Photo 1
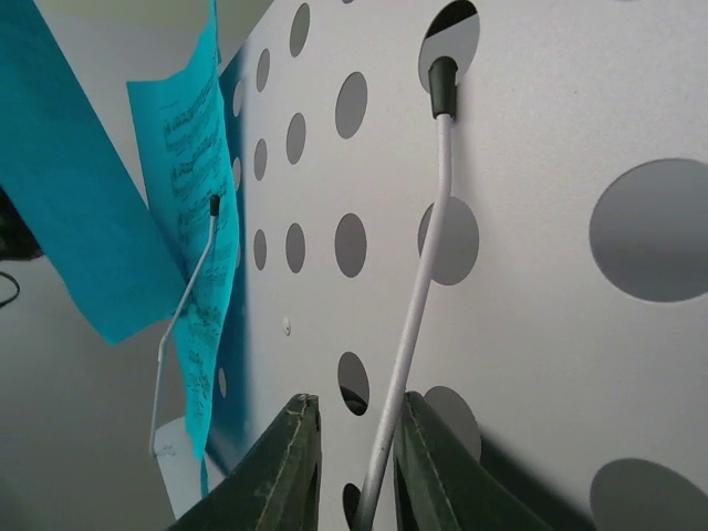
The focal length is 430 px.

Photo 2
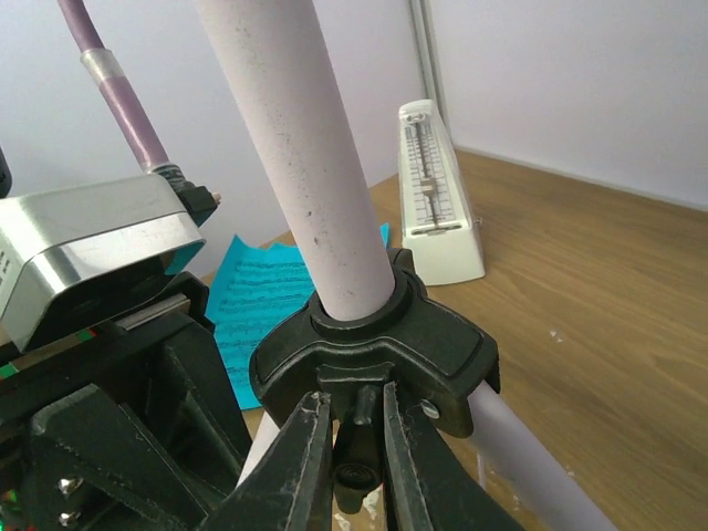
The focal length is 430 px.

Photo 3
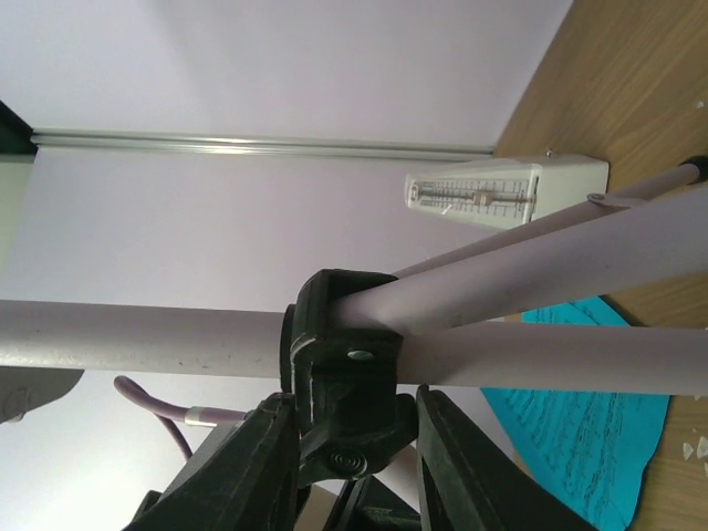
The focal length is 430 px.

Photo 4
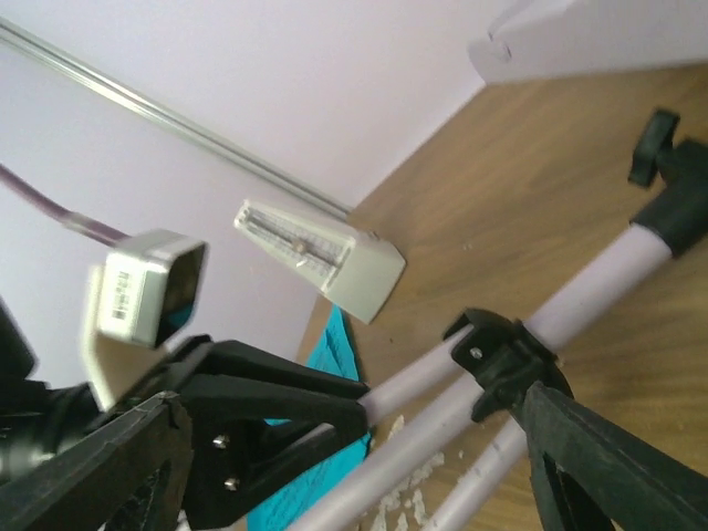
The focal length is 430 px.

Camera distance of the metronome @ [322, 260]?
Somewhere near 52 cm.
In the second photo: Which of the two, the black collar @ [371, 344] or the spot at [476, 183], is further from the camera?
It's the spot at [476, 183].
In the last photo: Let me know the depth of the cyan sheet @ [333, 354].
Approximately 59 cm.
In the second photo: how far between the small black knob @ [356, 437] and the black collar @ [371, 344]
About 2 cm apart.
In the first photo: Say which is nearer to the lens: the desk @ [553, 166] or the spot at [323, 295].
The desk @ [553, 166] is the nearer one.
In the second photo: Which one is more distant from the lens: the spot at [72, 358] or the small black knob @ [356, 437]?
Probably the spot at [72, 358].
